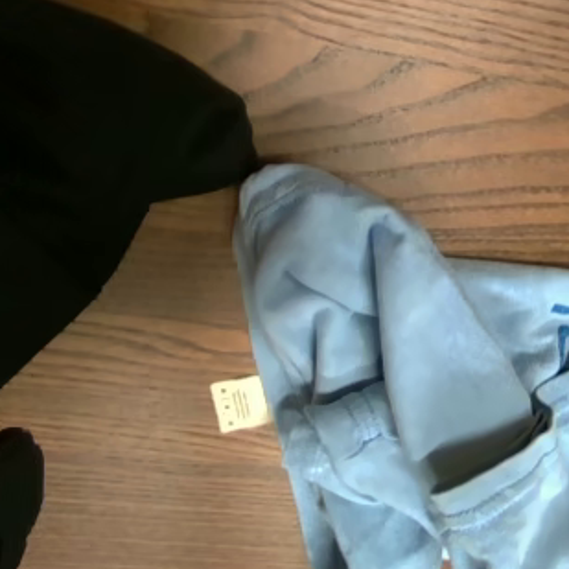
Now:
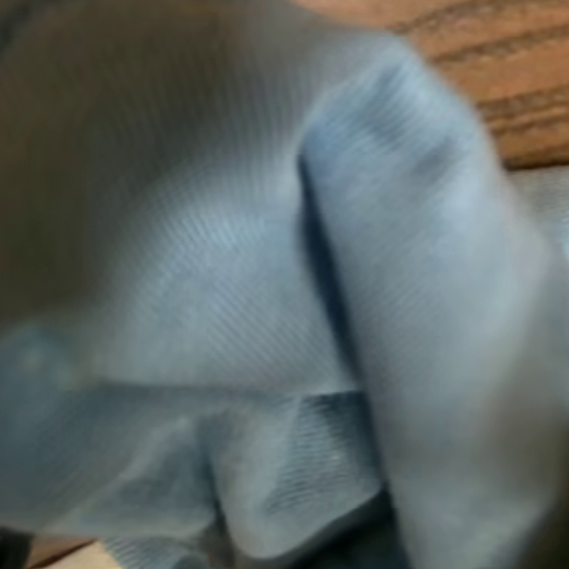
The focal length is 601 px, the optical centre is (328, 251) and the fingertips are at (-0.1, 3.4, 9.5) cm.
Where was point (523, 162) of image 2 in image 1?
[452, 254]
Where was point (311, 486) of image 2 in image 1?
[350, 351]
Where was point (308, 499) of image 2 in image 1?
[348, 356]
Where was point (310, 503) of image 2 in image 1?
[348, 357]
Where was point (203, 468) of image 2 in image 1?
[314, 328]
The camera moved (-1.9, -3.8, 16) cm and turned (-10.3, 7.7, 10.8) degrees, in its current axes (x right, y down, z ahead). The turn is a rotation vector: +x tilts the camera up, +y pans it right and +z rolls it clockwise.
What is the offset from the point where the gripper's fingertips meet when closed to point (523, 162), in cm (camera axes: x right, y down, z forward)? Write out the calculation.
Match in image 1: (452, 254)
Lens distortion: small
Corrected for the turn = (452, 254) rotated by (10.3, -7.7, -10.8) degrees = (360, 130)
Shift in x = 360 − 523 = -163 px
Pixels from centre = 360 − 328 = 32 px
Depth = (focal length × move right − pixels from centre × move ahead) ÷ shift = (601 × (-1.9) − 32 × 16) ÷ (-163) = (-1141.9 − 512) ÷ (-163) = -1653.9 ÷ (-163) = 10.1 cm
Right of the camera = (x − centre x) × depth ÷ focal length = (523 − 328) × 10.1 ÷ 601 = 3.3 cm
Down from the camera = (y − centre y) × depth ÷ focal length = (162 − 251) × 10.1 ÷ 601 = -1.5 cm
Offset = (right, down, depth) − fingertips = (3.3, -1.5, 10.1) − (-0.1, 3.4, 9.5) = (3.4, -4.9, 0.6) cm
Is that point where the fingertips would close? no
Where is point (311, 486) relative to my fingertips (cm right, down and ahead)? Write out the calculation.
Match in image 1: (350, 351)
Lens distortion: small
Corrected for the turn = (350, 351) rotated by (10.3, -7.7, -10.8) degrees = (278, 244)
Shift in y = 244 − 486 = -242 px
Pixels from centre = 244 − 251 = -7 px
Depth = (focal length × move down − pixels from centre × move ahead) ÷ shift = (601 × (-3.8) − (-7) × 16) ÷ (-242) = (-2283.8 − (-112)) ÷ (-242) = -2171.8 ÷ (-242) = 9.0 cm
Right of the camera = (x − centre x) × depth ÷ focal length = (311 − 328) × 9.0 ÷ 601 = -0.3 cm
Down from the camera = (y − centre y) × depth ÷ focal length = (486 − 251) × 9.0 ÷ 601 = 3.5 cm
Offset = (right, down, depth) − fingertips = (-0.3, 3.5, 9.0) − (-0.1, 3.4, 9.5) = (-0.2, 0.1, -0.5) cm
Is that point where the fingertips would close? yes
